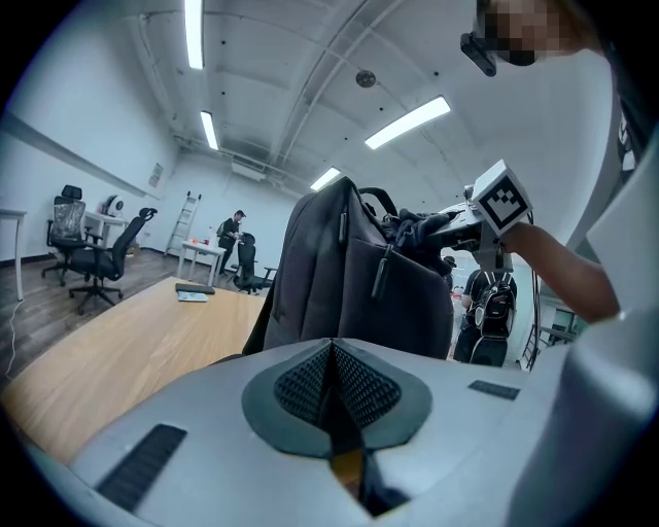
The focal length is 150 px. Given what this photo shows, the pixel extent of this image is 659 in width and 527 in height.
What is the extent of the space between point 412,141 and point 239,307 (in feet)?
11.719

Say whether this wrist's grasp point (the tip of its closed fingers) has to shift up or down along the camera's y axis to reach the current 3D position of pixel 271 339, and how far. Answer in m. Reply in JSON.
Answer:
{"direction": "down", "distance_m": 0.041}

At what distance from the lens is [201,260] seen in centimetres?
358.2

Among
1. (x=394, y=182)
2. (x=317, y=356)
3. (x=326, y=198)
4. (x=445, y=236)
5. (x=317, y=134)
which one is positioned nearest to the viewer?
(x=317, y=356)

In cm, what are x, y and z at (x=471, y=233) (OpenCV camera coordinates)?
(21.0, -4.5, 18.4)

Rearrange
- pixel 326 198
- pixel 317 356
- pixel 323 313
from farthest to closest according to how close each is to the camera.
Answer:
pixel 326 198 > pixel 323 313 > pixel 317 356

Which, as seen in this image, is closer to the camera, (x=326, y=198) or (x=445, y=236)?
(x=326, y=198)

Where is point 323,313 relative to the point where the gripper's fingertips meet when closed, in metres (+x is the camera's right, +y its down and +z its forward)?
(-0.013, -0.012, 0.014)

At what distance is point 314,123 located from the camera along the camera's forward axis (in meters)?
2.420

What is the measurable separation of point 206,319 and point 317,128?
3.614 meters

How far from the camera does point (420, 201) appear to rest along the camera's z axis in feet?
13.496

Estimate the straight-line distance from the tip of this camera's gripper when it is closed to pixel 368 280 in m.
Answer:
0.048

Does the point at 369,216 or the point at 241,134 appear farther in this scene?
the point at 241,134

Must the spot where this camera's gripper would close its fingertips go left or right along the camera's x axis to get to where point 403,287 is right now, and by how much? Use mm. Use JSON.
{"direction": "right", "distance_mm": 62}

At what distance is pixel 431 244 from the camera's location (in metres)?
0.224

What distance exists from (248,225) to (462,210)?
4697mm

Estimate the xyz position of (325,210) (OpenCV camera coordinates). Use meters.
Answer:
(-0.004, -0.054, 0.154)

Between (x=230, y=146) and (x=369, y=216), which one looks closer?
(x=369, y=216)

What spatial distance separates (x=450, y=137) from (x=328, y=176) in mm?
2439

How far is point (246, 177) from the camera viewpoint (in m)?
3.874

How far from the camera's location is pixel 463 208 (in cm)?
21.0

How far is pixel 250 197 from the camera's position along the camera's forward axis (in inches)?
157.43

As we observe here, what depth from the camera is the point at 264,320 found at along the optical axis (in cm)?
27.6

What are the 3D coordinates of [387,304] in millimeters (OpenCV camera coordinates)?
(50, 36, 130)

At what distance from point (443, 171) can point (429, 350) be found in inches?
161.18

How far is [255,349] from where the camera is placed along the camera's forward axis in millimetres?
262

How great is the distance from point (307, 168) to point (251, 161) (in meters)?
1.547
